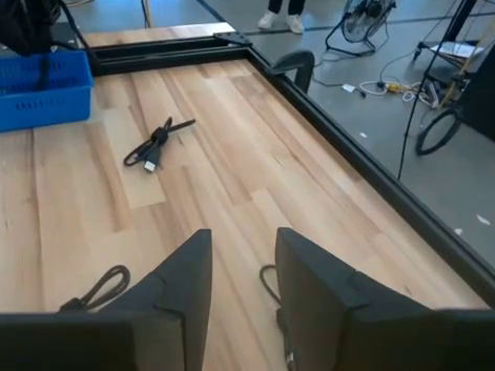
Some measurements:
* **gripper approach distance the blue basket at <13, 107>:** 13.1 in
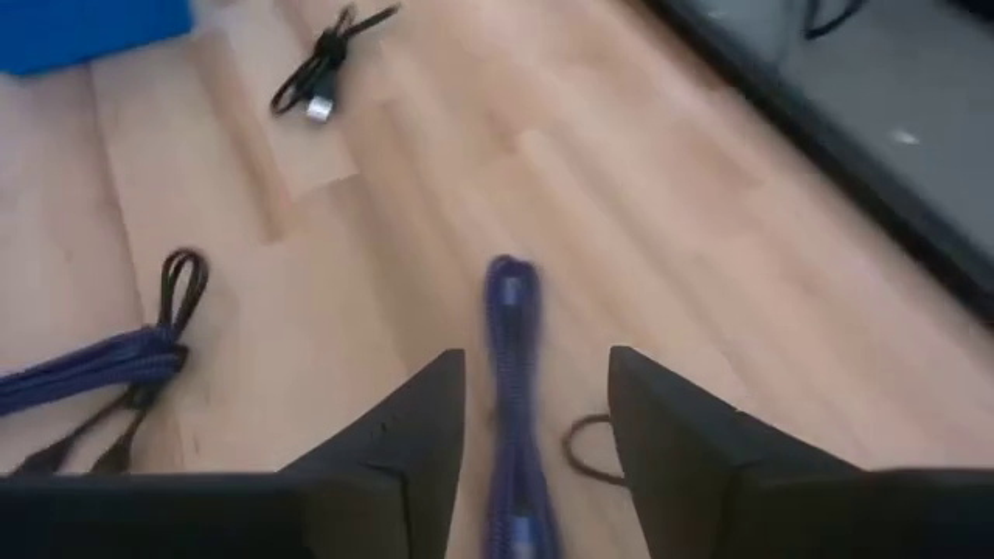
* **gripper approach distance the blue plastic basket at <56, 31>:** 10.4 in
